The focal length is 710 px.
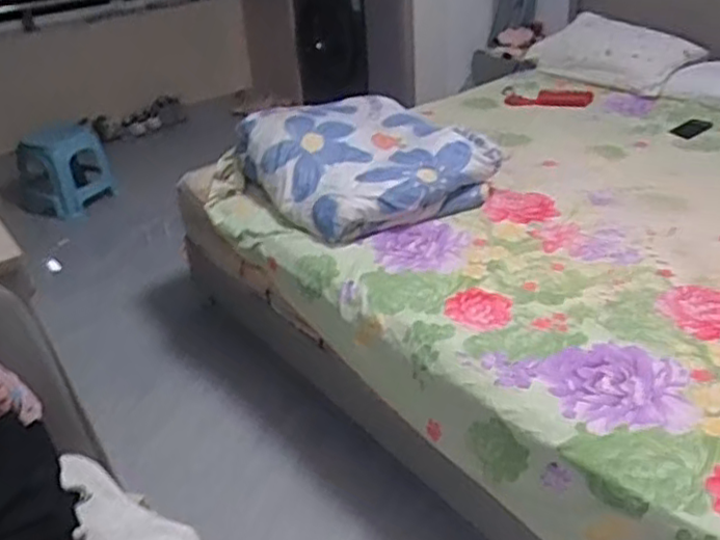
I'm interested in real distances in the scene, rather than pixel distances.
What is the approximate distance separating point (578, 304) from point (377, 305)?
0.389 meters

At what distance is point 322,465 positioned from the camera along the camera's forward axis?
66.45 inches

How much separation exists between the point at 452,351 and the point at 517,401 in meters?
0.166

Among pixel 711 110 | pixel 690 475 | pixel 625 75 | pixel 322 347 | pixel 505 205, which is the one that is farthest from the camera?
pixel 625 75

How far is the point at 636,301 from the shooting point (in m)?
1.376

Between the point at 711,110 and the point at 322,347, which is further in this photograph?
the point at 711,110

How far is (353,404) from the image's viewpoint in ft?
5.207

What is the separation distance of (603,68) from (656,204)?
0.800 m

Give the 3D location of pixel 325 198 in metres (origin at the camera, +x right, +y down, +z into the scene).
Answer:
(-0.080, -0.165, 1.645)

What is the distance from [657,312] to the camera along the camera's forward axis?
134.2 centimetres

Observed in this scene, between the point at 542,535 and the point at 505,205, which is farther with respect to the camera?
the point at 505,205

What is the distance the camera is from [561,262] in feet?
5.005

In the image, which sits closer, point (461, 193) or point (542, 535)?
point (542, 535)

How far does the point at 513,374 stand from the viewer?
123.2 cm

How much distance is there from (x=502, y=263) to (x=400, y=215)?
0.899 ft

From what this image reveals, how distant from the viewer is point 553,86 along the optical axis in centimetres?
246.5

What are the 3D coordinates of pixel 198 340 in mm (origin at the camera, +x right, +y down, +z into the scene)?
(-456, 198, 2003)

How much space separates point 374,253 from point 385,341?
25.9 centimetres

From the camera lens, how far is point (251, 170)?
1842 millimetres

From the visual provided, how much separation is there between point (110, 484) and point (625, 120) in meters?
1.778

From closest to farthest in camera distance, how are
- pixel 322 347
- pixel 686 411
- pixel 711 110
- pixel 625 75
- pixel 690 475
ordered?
1. pixel 690 475
2. pixel 686 411
3. pixel 322 347
4. pixel 711 110
5. pixel 625 75

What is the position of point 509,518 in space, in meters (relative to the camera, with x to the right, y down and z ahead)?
(0.263, 0.437, 1.245)

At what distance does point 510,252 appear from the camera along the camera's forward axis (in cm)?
156.3
